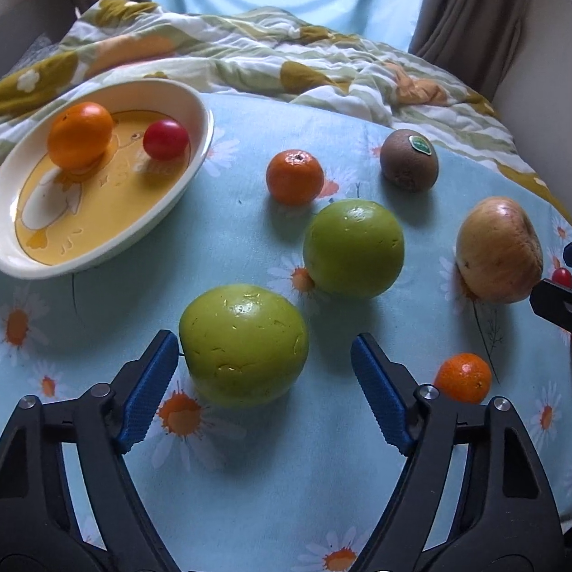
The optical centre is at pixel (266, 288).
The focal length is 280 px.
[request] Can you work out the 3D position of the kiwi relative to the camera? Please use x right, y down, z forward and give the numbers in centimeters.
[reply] [10.3, -7.2, 17.3]
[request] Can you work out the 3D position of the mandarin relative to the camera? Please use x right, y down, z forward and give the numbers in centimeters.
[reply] [1.7, -5.1, 16.1]
